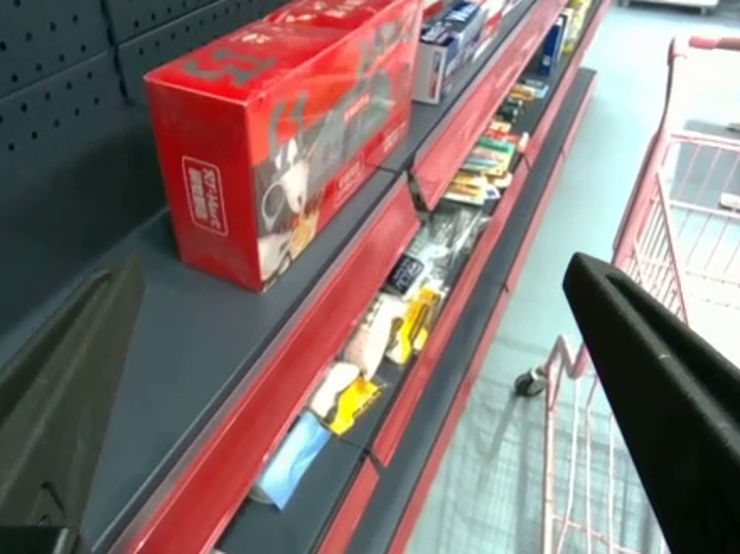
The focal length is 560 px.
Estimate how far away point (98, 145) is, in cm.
52.0
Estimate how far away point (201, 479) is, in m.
0.266
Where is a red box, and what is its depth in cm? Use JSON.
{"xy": [280, 105], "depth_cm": 28.3}
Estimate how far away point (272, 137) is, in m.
0.284
